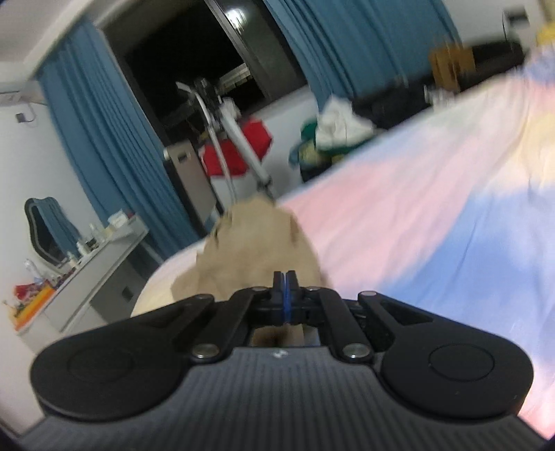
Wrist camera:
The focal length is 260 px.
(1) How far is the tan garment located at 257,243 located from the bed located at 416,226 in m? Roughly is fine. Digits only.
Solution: 0.2
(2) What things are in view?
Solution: A pastel bed, a crumpled tan cloth, blue curtains, dark windows, a mirror, a white surface with small items on it, and a black gripper.
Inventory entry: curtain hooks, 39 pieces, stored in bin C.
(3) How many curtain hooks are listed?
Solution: 39 pieces
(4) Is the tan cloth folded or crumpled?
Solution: Crumpled in a heap
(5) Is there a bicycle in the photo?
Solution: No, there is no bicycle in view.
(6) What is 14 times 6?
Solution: 14 times 6 is 84.
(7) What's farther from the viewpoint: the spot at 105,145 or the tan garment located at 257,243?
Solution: spot at 105,145
